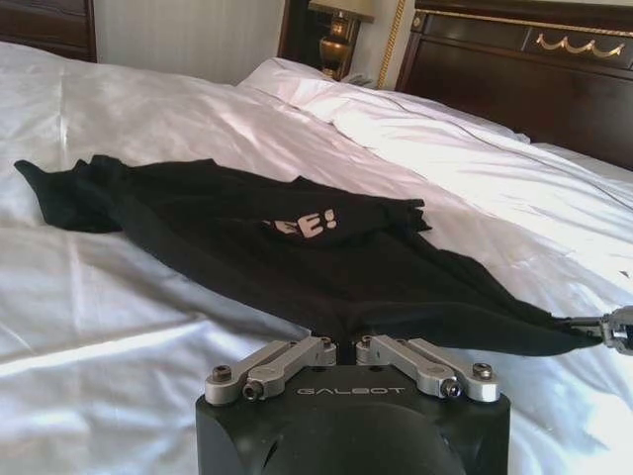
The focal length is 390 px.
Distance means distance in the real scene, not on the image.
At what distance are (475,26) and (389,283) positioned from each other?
1882 millimetres

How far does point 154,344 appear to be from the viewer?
13.29 inches

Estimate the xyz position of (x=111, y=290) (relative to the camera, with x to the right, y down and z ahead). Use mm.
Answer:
(-202, 46, 378)

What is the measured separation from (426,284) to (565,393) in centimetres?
18.7

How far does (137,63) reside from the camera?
297.8 cm

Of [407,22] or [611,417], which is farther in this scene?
[407,22]

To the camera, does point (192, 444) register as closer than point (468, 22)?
Yes

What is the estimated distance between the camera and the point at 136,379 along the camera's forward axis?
0.998 feet

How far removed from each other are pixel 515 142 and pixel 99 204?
3.141 ft

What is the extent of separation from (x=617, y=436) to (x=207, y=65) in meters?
3.565

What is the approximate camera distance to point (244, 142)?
890 mm

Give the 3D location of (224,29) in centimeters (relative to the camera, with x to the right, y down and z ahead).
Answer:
(-78.2, -176.2, 319.4)

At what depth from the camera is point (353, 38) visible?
2617 millimetres

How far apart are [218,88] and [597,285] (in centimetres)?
134.4

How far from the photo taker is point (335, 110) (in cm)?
126.5

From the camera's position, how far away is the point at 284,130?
1058 millimetres

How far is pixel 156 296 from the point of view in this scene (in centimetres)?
39.0

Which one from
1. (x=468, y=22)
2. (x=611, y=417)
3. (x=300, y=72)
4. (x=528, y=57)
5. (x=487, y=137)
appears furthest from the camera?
(x=468, y=22)

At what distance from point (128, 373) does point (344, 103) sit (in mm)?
1102

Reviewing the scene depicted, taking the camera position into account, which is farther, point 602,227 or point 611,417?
point 602,227

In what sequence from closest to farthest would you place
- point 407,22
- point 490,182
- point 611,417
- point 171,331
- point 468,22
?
point 171,331
point 611,417
point 490,182
point 468,22
point 407,22

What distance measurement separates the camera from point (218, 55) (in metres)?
3.272

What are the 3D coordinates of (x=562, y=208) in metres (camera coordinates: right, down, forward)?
(0.504, -0.072, 0.803)
